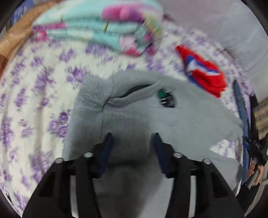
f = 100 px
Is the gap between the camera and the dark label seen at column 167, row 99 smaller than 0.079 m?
no
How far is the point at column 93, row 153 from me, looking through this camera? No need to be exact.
0.08 m
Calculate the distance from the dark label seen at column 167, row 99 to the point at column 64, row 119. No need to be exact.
0.18 m
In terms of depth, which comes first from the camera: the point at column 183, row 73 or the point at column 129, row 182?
the point at column 129, row 182
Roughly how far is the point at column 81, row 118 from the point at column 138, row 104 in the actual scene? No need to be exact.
0.09 m
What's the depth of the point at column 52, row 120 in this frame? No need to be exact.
0.13 m
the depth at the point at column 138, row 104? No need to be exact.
0.16 m
